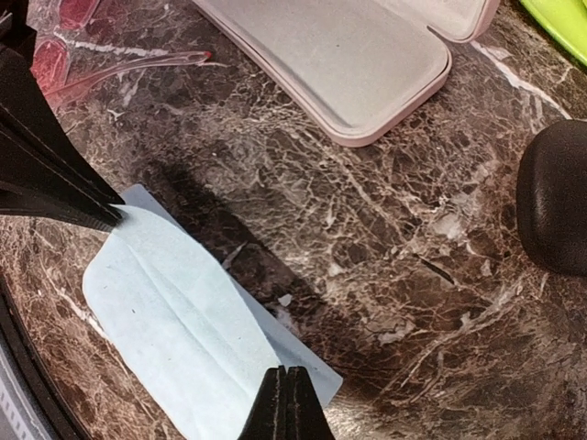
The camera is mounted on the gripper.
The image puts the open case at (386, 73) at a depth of 12.9 cm.
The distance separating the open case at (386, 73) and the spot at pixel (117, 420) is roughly 24.3 cm.
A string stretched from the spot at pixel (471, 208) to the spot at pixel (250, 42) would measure 12.7 cm.
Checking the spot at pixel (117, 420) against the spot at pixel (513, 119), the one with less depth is the spot at pixel (513, 119).
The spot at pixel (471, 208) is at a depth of 11.6 cm.
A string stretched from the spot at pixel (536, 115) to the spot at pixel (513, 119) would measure 1.4 cm.
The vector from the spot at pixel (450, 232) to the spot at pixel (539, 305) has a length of 5.5 cm.
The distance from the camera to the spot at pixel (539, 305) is 10.2 cm.
